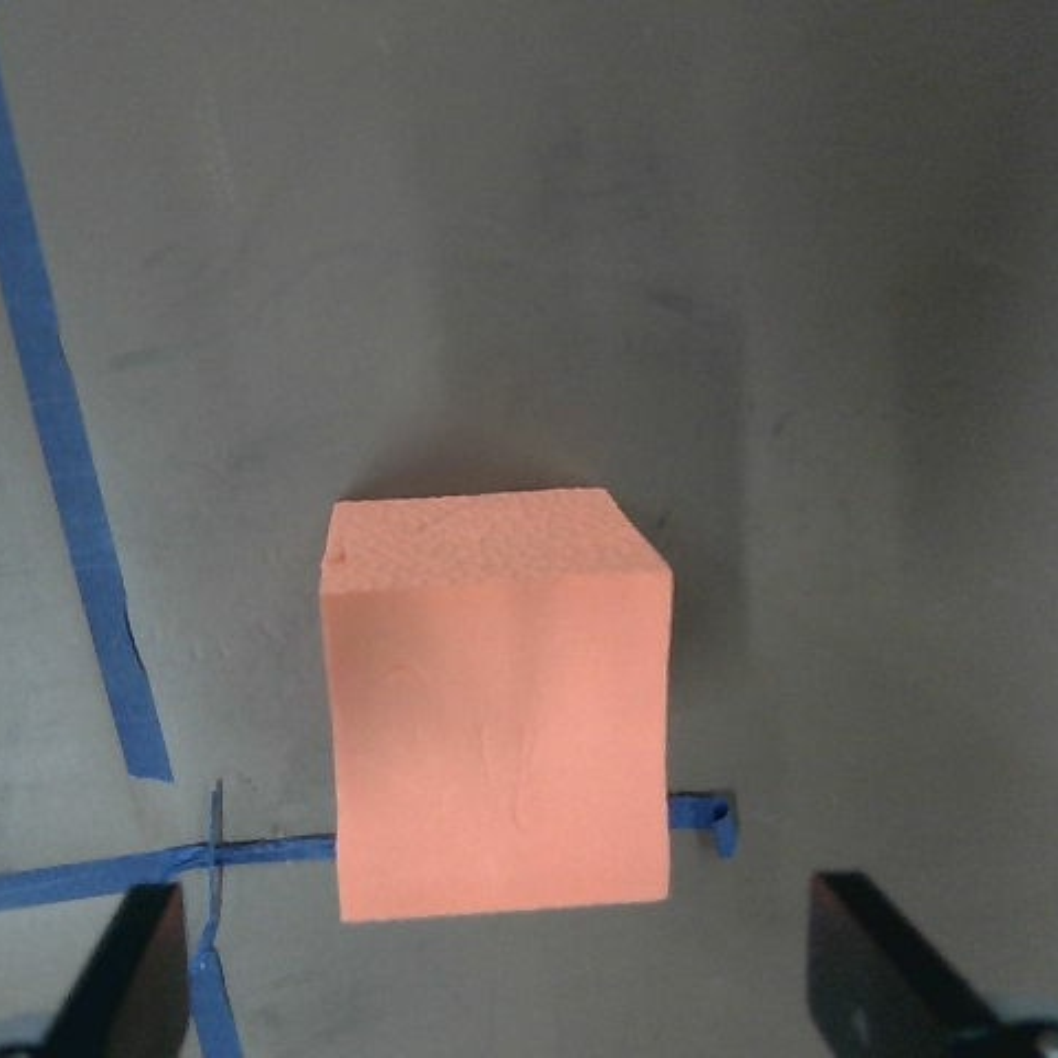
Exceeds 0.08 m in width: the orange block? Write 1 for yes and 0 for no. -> 0
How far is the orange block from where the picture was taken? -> approx. 0.169 m
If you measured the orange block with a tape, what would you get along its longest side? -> approx. 0.081 m
